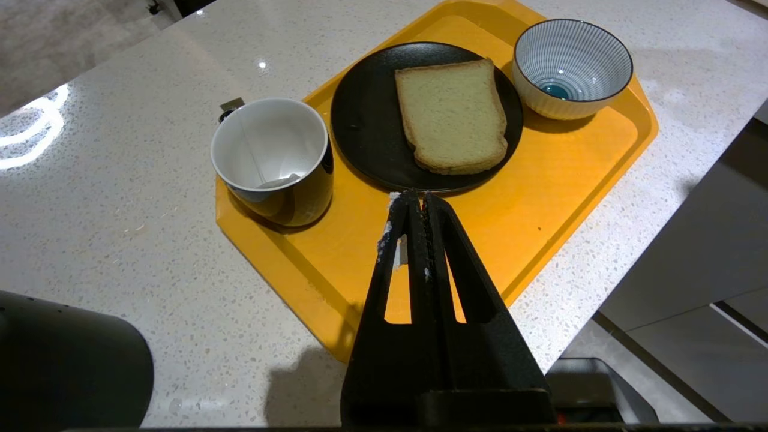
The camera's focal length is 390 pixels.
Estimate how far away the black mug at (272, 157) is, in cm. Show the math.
Actual size ≈ 10.2 cm
Edge pixels: (272, 98), (272, 221)
Size in the image = 221 - 98 = 123 px
Distance = focal length × actual size / size in the image = 390 × 10.2 / 123 = 32.3 cm
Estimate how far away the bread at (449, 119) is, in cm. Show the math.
Actual size ≈ 10.3 cm
Edge pixels: (404, 126), (503, 112)
Size in the image = √((503 - 404)² + (126 - 112)²) = 100 px
Distance = focal length × actual size / size in the image = 390 × 10.3 / 100 = 40.2 cm
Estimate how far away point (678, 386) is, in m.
1.027
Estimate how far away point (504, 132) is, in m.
0.387
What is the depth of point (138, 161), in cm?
41.5
